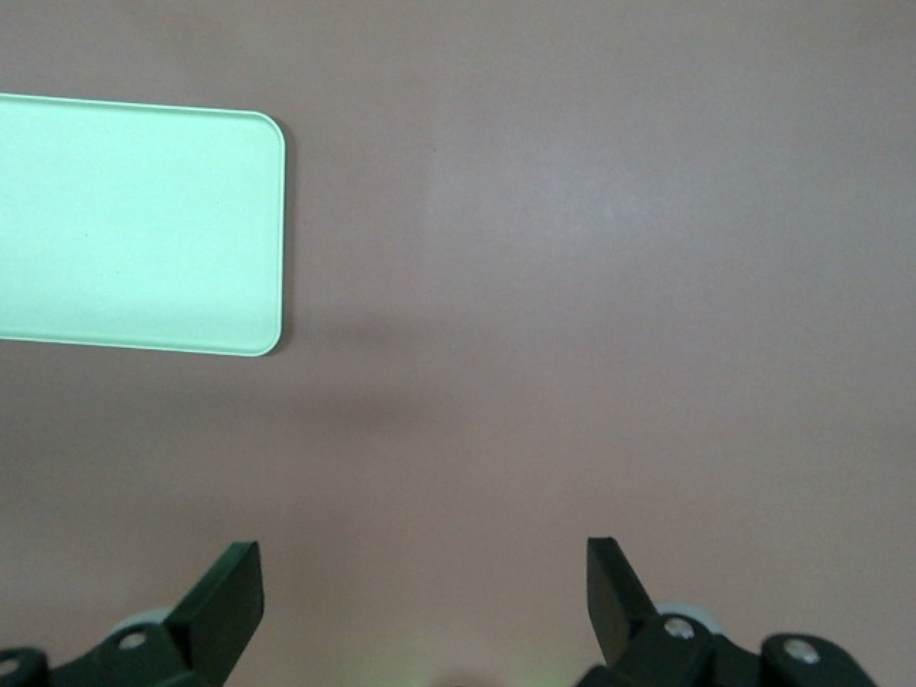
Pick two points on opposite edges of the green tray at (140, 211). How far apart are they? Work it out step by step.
True size ≈ 27.0 cm
Edge pixels: (131, 347), (148, 104)
Size in the image = √((148 − 131)² + (347 − 104)²) = 244 px
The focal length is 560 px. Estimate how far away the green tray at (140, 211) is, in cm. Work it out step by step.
Distance from the camera = focal length × true size / size in the image = 560 × 27.0 / 244 = 62.0 cm
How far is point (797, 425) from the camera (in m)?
0.643
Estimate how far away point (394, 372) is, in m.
0.642
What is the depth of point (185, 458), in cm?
66.6
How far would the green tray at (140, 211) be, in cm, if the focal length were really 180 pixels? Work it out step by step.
Distance from the camera = focal length × true size / size in the image = 180 × 27.0 / 244 = 19.9 cm
